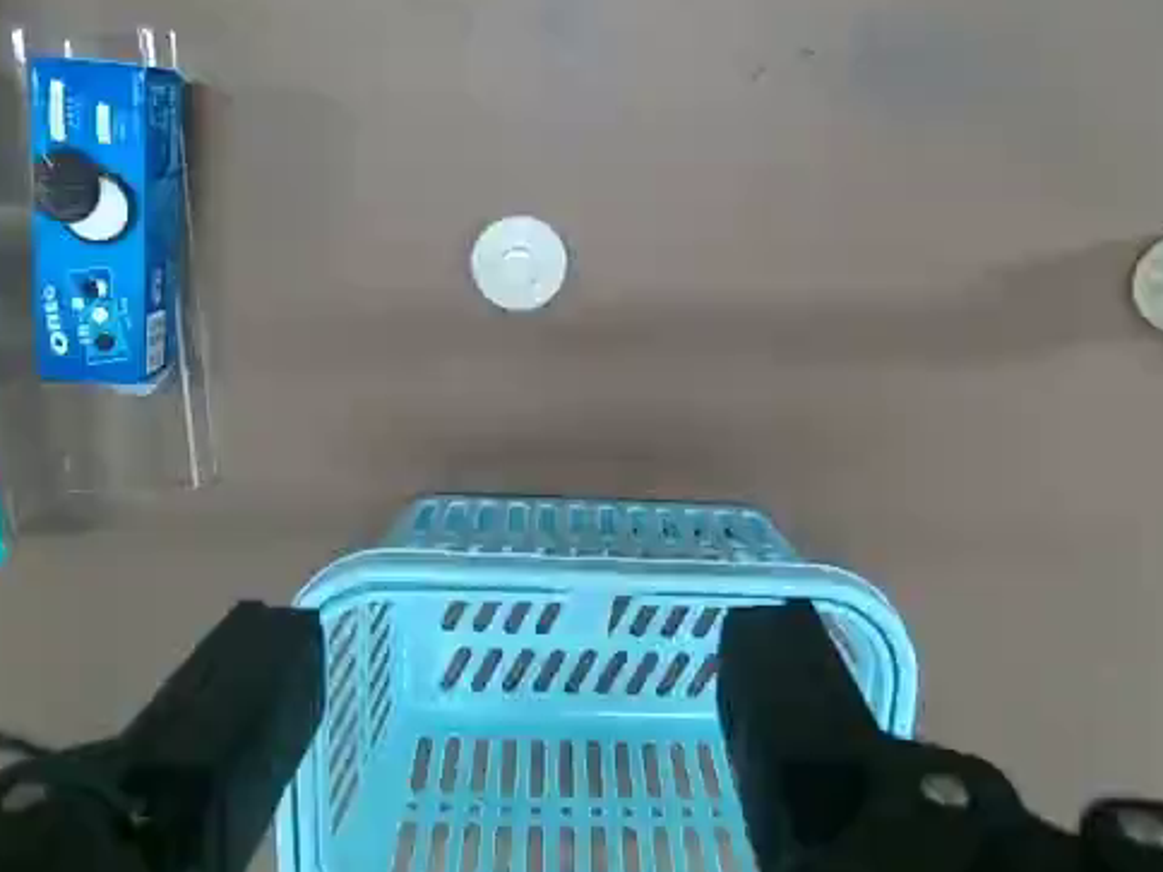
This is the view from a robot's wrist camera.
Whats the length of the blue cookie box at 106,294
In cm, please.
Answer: 17.4
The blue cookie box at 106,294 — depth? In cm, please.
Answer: 50.7
